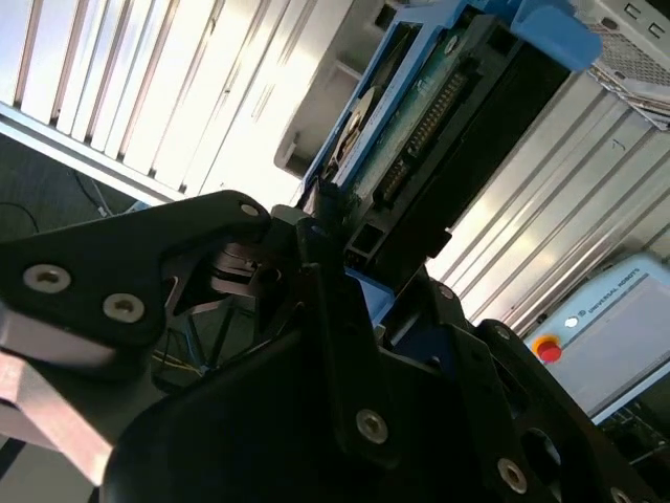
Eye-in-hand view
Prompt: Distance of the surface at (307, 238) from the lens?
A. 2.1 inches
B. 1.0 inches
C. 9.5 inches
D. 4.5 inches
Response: D. 4.5 inches

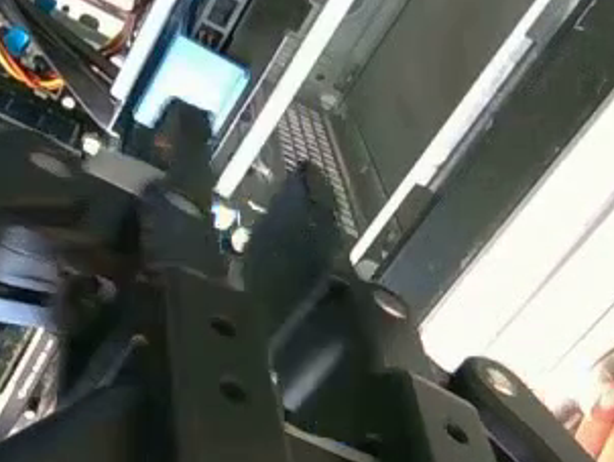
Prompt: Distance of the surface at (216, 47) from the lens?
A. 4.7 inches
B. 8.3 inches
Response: B. 8.3 inches

